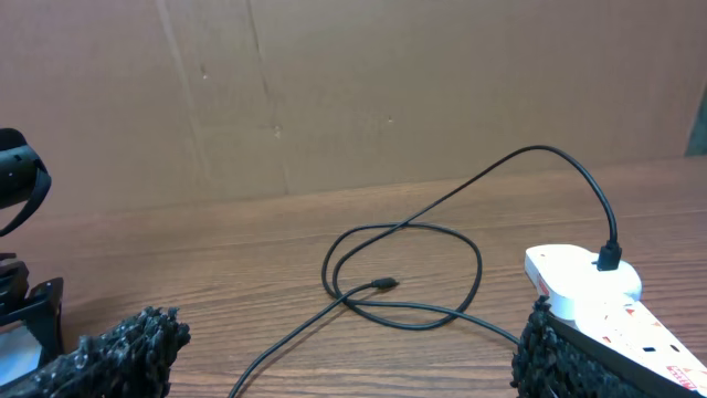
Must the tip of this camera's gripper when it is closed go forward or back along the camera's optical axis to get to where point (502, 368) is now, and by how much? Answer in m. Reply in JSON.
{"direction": "forward", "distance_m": 0.187}

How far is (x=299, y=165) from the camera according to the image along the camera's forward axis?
63.4 cm

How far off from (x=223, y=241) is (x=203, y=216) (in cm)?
11.9

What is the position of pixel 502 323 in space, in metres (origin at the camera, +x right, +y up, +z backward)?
(0.137, -0.114, -0.323)

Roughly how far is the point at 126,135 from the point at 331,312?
52.2cm

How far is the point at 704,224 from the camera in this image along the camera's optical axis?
1.346 feet

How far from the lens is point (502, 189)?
1.833ft

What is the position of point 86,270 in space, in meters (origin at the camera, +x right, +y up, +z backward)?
(-0.378, -0.104, -0.509)

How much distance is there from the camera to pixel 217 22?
550 millimetres

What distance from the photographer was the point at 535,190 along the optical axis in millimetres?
540

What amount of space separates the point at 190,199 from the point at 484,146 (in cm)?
54.1

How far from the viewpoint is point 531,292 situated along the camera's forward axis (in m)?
0.351

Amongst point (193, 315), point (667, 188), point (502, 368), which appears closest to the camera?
point (502, 368)

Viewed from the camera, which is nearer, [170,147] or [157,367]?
[157,367]

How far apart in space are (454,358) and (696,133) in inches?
22.71

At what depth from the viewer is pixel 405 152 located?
0.609 m

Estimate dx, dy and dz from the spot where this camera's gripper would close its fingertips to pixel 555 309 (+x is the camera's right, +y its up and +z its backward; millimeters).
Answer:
(166, -55, -194)

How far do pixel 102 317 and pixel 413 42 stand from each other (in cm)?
54.8

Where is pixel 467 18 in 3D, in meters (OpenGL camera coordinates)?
(0.171, 0.261, -0.520)

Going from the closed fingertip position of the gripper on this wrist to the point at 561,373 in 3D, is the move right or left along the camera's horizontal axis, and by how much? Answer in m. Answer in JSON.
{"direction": "right", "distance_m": 0.047}

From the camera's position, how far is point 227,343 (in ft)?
1.135

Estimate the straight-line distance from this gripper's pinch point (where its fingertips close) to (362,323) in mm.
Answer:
266

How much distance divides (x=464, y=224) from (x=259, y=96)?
382 millimetres

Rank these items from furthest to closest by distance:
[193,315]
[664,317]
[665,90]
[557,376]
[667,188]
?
[665,90], [667,188], [193,315], [664,317], [557,376]

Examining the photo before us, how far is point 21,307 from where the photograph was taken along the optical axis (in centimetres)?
30.4

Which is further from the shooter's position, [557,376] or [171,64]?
[171,64]
